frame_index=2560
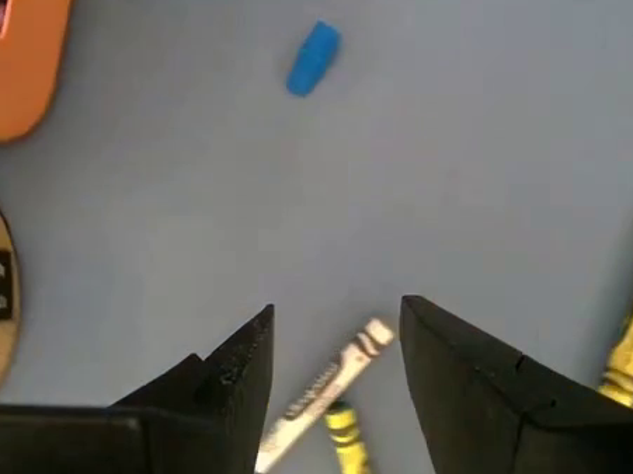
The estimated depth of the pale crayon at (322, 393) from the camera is 15.1 centimetres.
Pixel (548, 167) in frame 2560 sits 15.4 centimetres from the camera.
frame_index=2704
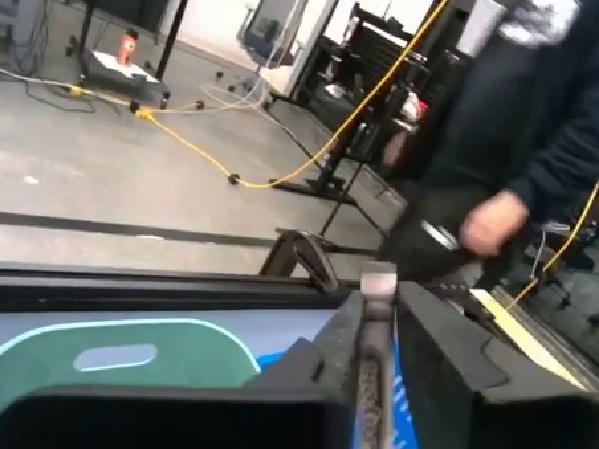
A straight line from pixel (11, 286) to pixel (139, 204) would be 184.4 centimetres long.
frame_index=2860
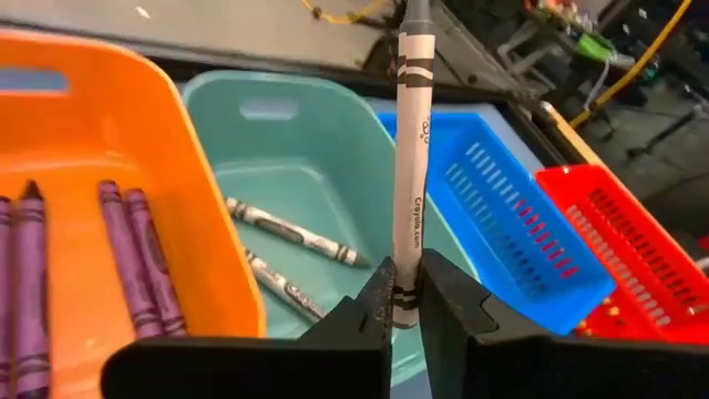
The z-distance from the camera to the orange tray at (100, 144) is 17.6 centimetres.
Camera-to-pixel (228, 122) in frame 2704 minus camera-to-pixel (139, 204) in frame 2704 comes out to 144.9 centimetres.
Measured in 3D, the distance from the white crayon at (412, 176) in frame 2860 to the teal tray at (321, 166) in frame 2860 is 15.4 centimetres.
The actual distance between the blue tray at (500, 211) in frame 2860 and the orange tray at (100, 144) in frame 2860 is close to 25.6 centimetres.
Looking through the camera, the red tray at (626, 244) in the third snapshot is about 30.5 centimetres away.
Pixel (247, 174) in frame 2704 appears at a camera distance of 275.1 centimetres.
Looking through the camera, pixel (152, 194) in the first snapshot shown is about 17.0 centimetres away.
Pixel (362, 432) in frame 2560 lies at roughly 15.5 centimetres from the camera.
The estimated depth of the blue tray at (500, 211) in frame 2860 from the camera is 27.1 centimetres.
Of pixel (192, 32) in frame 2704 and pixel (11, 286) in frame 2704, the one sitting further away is pixel (192, 32) in frame 2704.
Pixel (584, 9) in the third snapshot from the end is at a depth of 15.7 centimetres.
